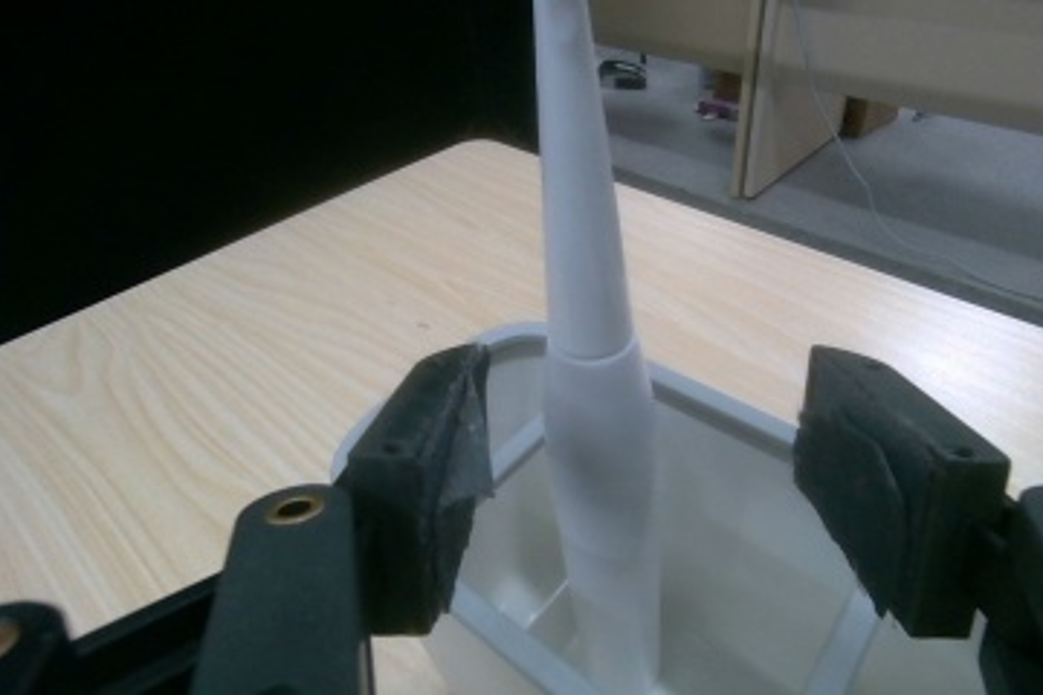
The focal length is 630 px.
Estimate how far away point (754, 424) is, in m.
0.152
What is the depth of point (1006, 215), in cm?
193.3
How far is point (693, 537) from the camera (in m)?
0.194
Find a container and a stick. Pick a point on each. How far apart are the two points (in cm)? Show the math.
Container: at (728, 406), depth ≈ 15.6 cm
Stick: at (589, 360), depth ≈ 11.4 cm
Difference across the image ≈ 3.7 cm
Depth difference = 15.6 − 11.4 = 4.2 cm
Distance = √(difference across the image² + depth difference²) = √(3.7² + 4.2²) = 5.6 cm
